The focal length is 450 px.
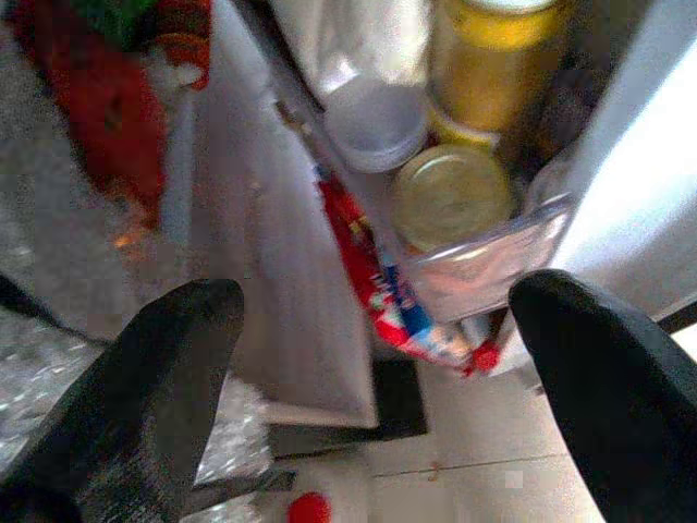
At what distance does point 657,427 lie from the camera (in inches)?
2.32

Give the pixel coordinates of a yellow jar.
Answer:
(496,56)

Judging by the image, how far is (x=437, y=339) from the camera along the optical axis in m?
0.473

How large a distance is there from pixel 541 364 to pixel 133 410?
77 mm

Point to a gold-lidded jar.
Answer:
[452,196]

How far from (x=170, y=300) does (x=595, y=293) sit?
3.03 inches

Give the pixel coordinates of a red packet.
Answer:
(370, 274)

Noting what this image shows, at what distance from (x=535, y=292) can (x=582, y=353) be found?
0.020 meters

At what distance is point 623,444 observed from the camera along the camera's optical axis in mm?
65

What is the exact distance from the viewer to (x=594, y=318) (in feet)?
0.241

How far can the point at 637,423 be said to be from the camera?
62mm

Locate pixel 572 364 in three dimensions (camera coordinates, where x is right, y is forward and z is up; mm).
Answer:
(39, 79, -19)

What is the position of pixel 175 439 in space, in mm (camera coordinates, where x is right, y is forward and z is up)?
(-26, 65, -26)

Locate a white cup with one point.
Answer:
(376, 124)

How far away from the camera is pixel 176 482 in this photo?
66mm

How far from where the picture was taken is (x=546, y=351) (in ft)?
0.295

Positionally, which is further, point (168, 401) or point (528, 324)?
point (528, 324)

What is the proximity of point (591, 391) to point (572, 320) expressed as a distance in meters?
0.013

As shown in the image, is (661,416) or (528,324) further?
(528,324)

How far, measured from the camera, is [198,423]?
0.075m

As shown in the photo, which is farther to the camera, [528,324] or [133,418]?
[528,324]
